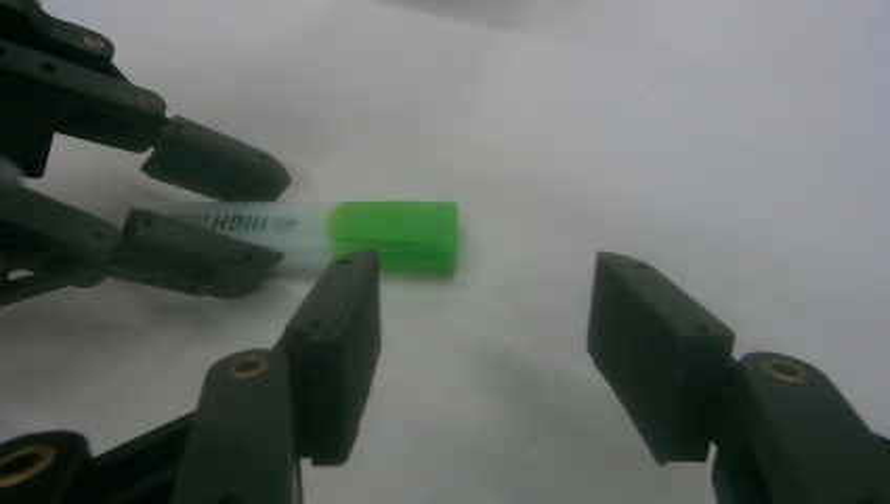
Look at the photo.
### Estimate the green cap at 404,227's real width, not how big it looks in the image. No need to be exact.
About 1 inch.

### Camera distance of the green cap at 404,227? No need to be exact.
About 6 inches.

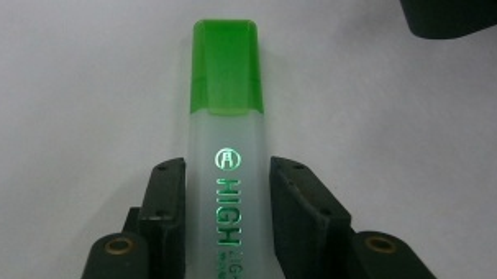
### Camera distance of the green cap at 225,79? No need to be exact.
About 4 inches.

